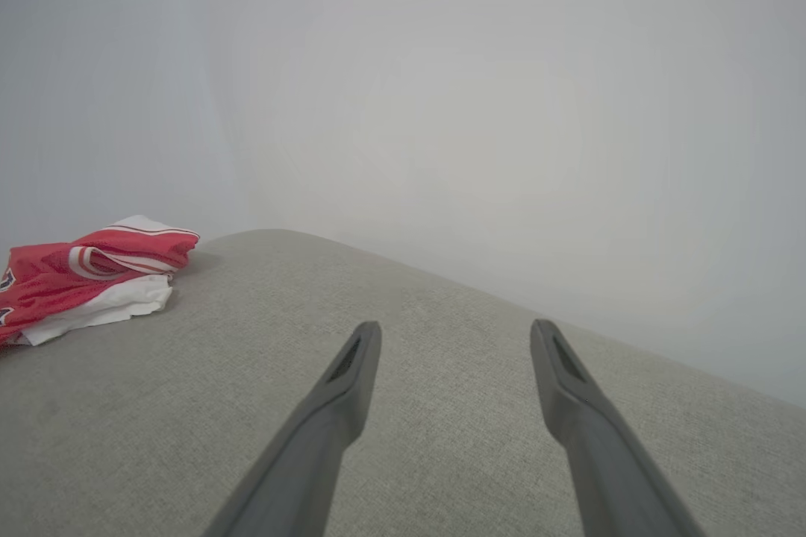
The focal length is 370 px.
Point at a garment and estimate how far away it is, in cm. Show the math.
Location: (82, 279)
Endpoints: (69, 242), (92, 326)
Apparent span = √((92 - 69)² + (326 - 242)²) = 87 px
Actual span ≈ 8.0 cm
Distance = focal length × actual span / apparent span = 370 × 8.0 / 87 = 34.0 cm
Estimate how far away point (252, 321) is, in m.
0.335
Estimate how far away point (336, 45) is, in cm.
53.3
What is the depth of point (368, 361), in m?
0.095
